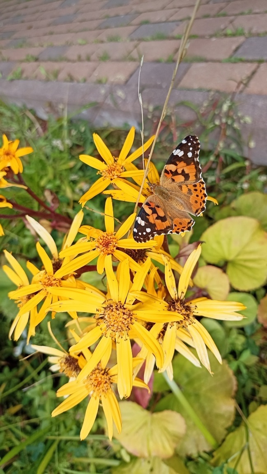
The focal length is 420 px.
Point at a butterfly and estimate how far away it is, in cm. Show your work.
Position in the image: (173, 194)
Edge pixels: (146, 241), (199, 141)
Size in pixels = sqrt((199 - 146)**2 + (241 - 141)**2) = 113 px
Actual size ~ 5.8 cm
Distance from the camera = focal length * actual size / size in pixels = 420 * 5.8 / 113 = 21.6 cm
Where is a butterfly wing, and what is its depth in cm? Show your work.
Position in the image: (186, 176)
Edge pixels: (181, 141), (190, 212)
Size in pixels = sqrt((190 - 181)**2 + (212 - 141)**2) = 72 px
Actual size ~ 3.8 cm
Distance from the camera = focal length * actual size / size in pixels = 420 * 3.8 / 72 = 22.2 cm
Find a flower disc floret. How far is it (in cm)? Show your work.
Position in the image: (116, 318)
Edge pixels: (104, 301), (127, 334)
Size in pixels = sqrt((127 - 104)**2 + (334 - 301)**2) = 40 px
Actual size ~ 1.9 cm
Distance from the camera = focal length * actual size / size in pixels = 420 * 1.9 / 40 = 19.9 cm
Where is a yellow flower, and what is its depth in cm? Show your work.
Position in the image: (116, 320)
Edge pixels: (110, 255), (123, 396)
Size in pixels = sqrt((123 - 110)**2 + (396 - 255)**2) = 142 px
Actual size ~ 6.6 cm
Distance from the camera = focal length * actual size / size in pixels = 420 * 6.6 / 142 = 19.5 cm
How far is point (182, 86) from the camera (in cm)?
36.3
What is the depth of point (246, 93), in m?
0.323
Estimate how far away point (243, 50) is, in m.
0.351
